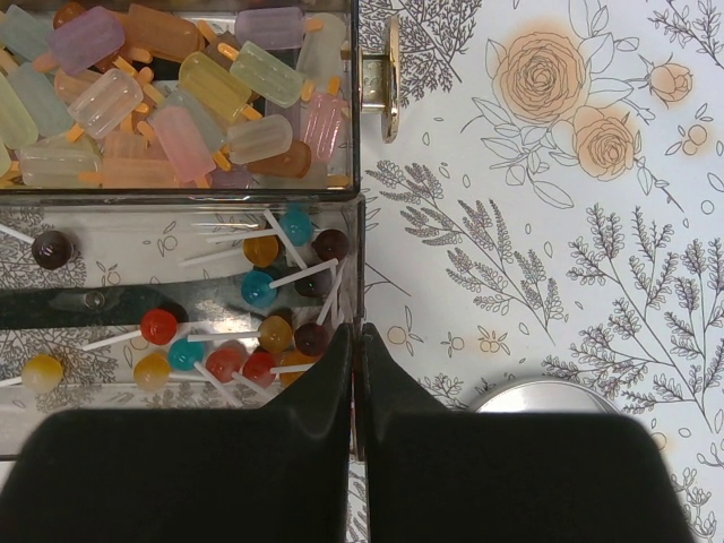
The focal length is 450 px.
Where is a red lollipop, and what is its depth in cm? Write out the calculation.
Pixel: (160, 325)
Opposite edges: (144, 315), (172, 336)
Apparent span = sqrt((172 - 144)^2 + (336 - 315)^2) = 35 px
True span ≈ 1.4 cm
Distance from the camera = focal length * true span / apparent span = 450 * 1.4 / 35 = 18.0 cm
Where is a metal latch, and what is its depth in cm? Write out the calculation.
Pixel: (380, 67)
Opposite edges: (360, 79), (399, 79)
Apparent span = 399 - 360 = 39 px
True span ≈ 1.5 cm
Distance from the camera = focal length * true span / apparent span = 450 * 1.5 / 39 = 17.3 cm
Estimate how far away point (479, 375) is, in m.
0.200
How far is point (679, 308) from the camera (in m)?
0.201
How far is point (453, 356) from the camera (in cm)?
19.8
